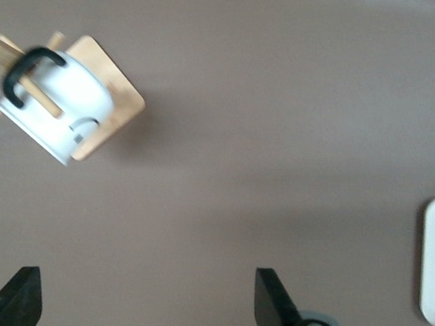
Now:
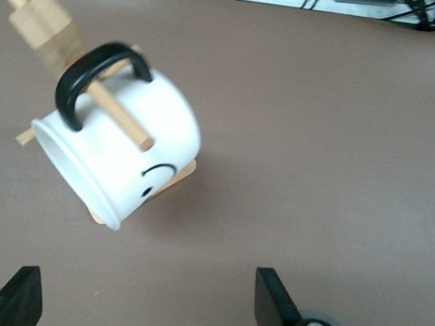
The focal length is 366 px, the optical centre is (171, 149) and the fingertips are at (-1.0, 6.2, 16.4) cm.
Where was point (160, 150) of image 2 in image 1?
[80, 110]
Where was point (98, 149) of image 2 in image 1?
[36, 118]
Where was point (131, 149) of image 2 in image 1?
[52, 118]
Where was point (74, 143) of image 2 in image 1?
[21, 116]
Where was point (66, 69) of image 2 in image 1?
[5, 68]
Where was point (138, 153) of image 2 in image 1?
[57, 120]
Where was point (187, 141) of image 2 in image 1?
[99, 100]
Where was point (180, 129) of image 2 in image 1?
[91, 94]
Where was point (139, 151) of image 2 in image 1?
[56, 119]
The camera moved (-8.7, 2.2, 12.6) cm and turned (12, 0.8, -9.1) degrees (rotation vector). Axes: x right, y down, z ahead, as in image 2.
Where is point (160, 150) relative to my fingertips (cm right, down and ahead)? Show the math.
In image 1: (80, 110)
Lens distortion: small
Without the rotation = (80, 110) rotated by (-12, -0.8, 9.1) degrees = (76, 172)
Parallax in x = 76 − 160 = -84 px
Pixels from centre = 76 − 171 = -95 px
Depth = (focal length × move right − pixels from centre × move ahead) / parallax = (366 × (-8.7) − (-95) × 12.6) / (-84) = (-3184.2 − (-1197)) / (-84) = -1987.2 / (-84) = 23.7 cm
Right of the camera = (x − centre x) × depth / focal length = (160 − 171) × 23.7 / 366 = -0.7 cm
Down from the camera = (y − centre y) × depth / focal length = (150 − 149) × 23.7 / 366 = 0.1 cm
From the fingertips = (right, down, depth) − fingertips = (-0.7, 0.1, 23.7) − (-1.0, 6.2, 16.4) = (0.3, -6.1, 7.3) cm
Would closing now pinch that exact spot? no
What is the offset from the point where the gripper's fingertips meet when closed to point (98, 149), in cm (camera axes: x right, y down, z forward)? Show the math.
In image 1: (36, 118)
Lens distortion: small
Without the rotation = (36, 118) rotated by (-12, -0.8, 9.1) degrees = (31, 173)
Parallax in x = 31 − 98 = -67 px
Pixels from centre = 31 − 171 = -140 px
Depth = (focal length × move right − pixels from centre × move ahead) / parallax = (366 × (-8.7) − (-140) × 12.6) / (-67) = (-3184.2 − (-1764)) / (-67) = -1420.2 / (-67) = 21.2 cm
Right of the camera = (x − centre x) × depth / focal length = (98 − 171) × 21.2 / 366 = -4.2 cm
Down from the camera = (y − centre y) × depth / focal length = (149 − 149) × 21.2 / 366 = 0.0 cm
From the fingertips = (right, down, depth) − fingertips = (-4.2, 0.0, 21.2) − (-1.0, 6.2, 16.4) = (-3.2, -6.2, 4.8) cm
Would closing now pinch that exact spot? no
